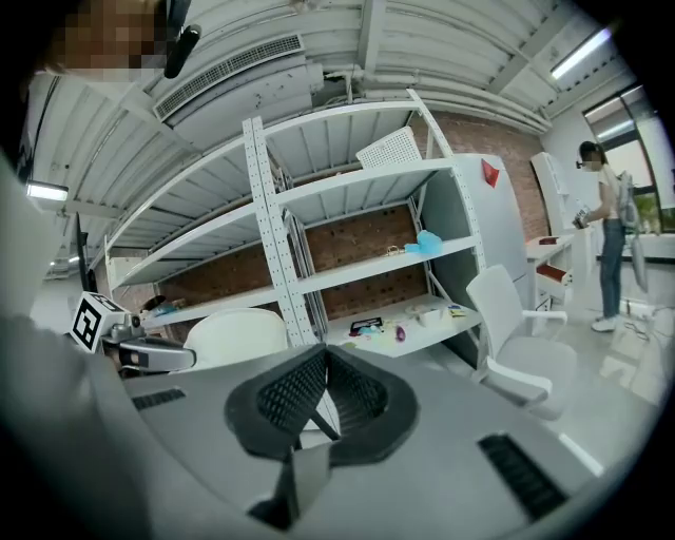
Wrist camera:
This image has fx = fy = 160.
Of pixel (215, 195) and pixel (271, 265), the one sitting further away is pixel (215, 195).
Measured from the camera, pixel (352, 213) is 122 centimetres away.
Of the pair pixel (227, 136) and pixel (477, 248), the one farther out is pixel (227, 136).
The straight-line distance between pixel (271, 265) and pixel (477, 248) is 100 centimetres.
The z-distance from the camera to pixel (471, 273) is 78 centimetres.
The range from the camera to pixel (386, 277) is 130 centimetres.
